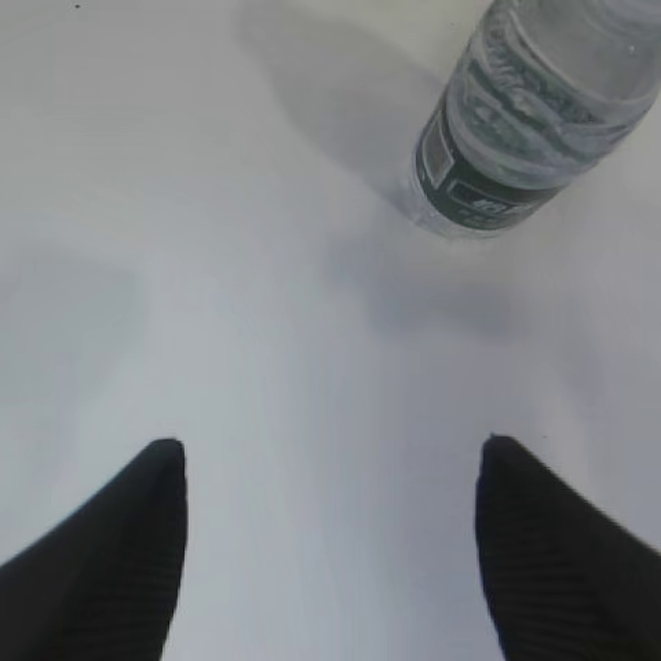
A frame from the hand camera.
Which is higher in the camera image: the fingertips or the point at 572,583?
The fingertips are higher in the camera image.
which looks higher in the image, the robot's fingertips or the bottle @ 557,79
In the image, the bottle @ 557,79 appears higher than the robot's fingertips.
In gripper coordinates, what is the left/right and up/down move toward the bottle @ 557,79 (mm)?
You'd move 60 mm to the right and 65 mm up.
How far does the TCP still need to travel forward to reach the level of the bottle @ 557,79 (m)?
Around 0.090 m forward.
